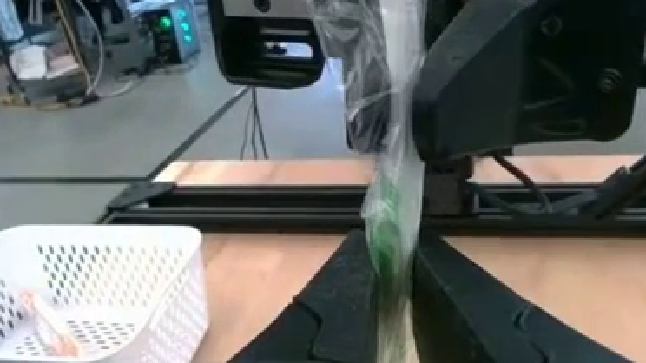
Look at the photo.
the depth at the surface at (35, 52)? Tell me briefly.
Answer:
Somewhere near 4332 mm.
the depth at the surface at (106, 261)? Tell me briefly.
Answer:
Somewhere near 485 mm.
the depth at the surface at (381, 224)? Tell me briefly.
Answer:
Somewhere near 92 mm.
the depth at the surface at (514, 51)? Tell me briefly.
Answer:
Somewhere near 111 mm.
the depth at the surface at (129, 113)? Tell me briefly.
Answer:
Somewhere near 3802 mm.
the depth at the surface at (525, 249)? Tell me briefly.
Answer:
Somewhere near 518 mm.
